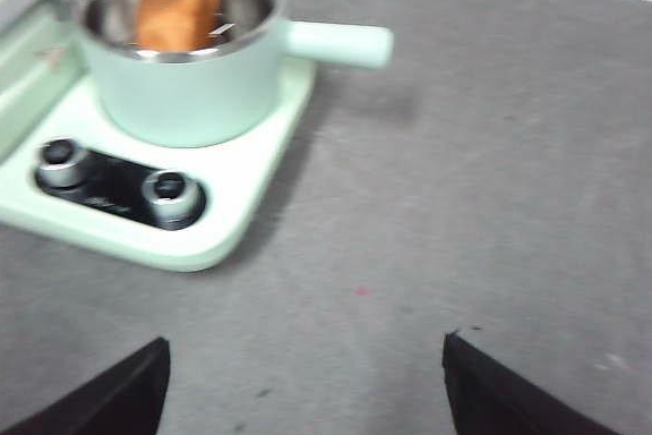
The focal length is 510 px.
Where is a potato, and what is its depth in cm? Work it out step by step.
Position in the image: (179, 11)
Edge pixels: (135, 11), (217, 11)
Apparent size = 217 - 135 = 82 px
Physical size ≈ 6.2 cm
Distance = focal length * physical size / apparent size = 510 * 6.2 / 82 = 38.6 cm
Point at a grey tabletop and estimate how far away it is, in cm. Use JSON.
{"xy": [475, 221], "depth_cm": 44.3}
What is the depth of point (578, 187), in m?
0.47
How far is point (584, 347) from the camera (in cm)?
38.0
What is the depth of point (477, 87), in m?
0.55
